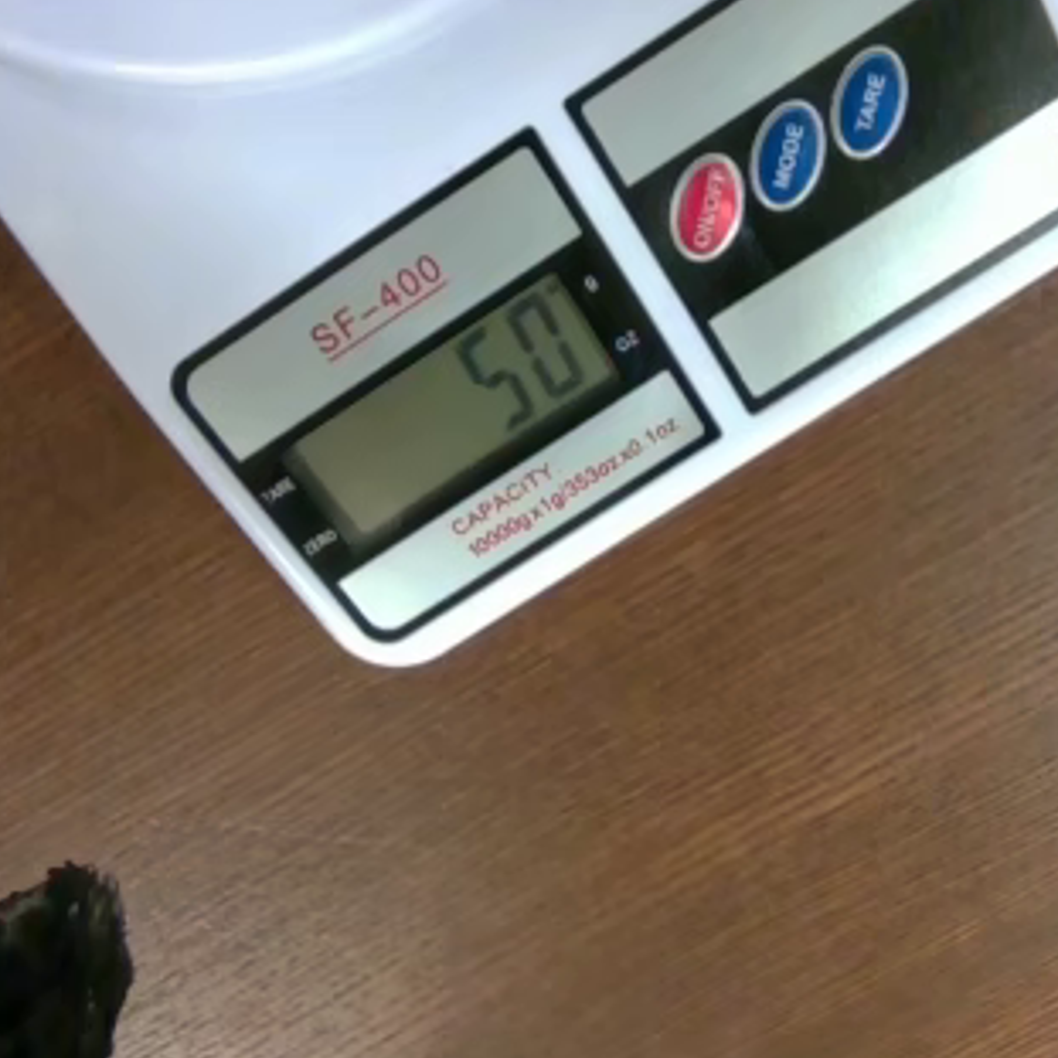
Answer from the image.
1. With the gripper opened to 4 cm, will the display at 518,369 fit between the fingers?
Yes
